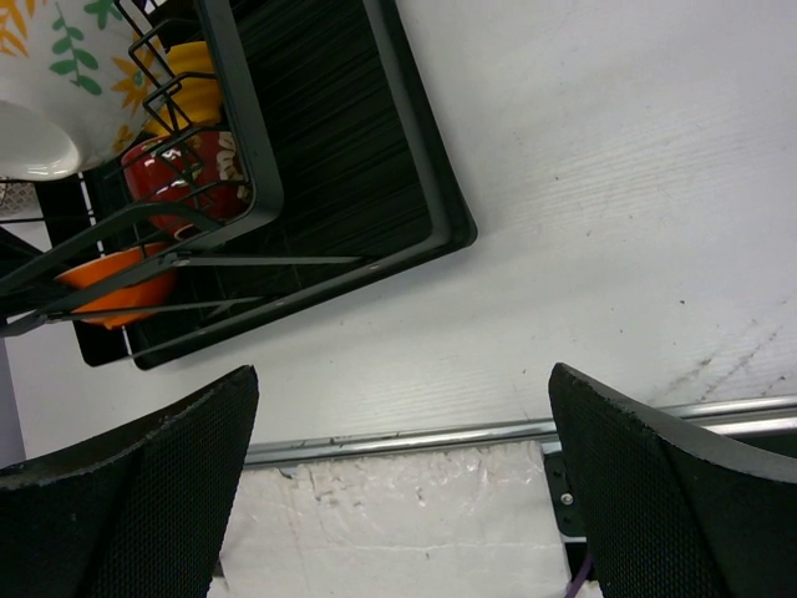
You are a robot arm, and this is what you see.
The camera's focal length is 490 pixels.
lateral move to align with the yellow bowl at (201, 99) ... left 176 mm
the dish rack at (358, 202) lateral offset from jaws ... left 45 mm
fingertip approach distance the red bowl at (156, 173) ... 237 mm
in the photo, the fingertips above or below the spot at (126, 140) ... below
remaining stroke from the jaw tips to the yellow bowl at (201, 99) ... 319 mm
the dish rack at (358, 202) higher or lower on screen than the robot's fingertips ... higher
